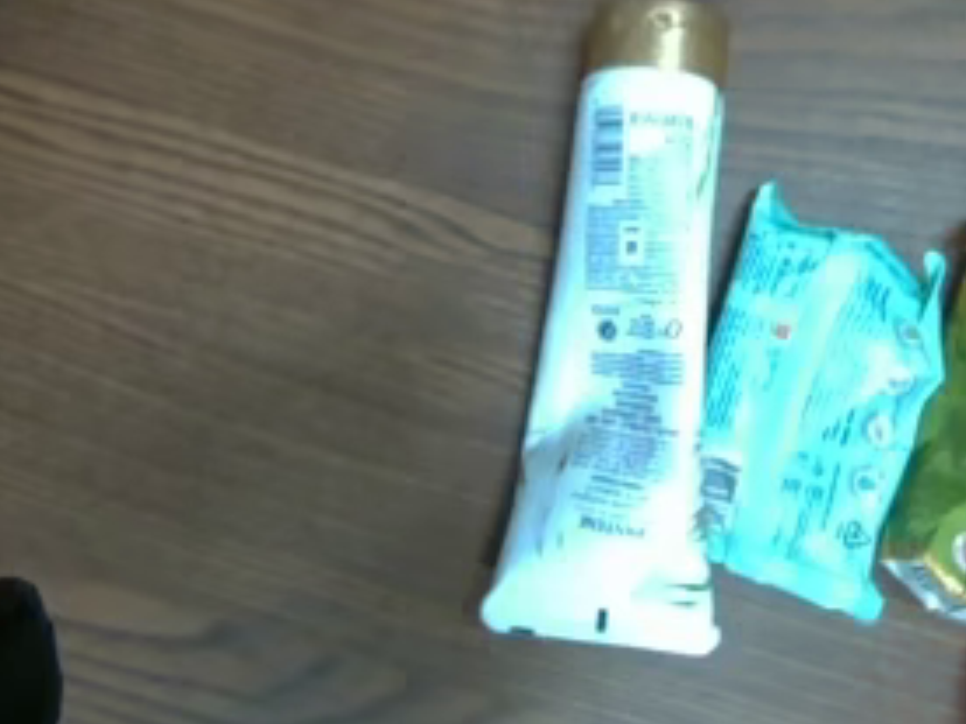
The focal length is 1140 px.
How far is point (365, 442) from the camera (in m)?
0.40
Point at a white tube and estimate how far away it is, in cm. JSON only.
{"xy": [603, 561], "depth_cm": 36.2}
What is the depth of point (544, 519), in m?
0.37
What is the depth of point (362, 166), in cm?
40.8
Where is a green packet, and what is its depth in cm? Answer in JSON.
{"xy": [827, 327], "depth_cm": 38.4}
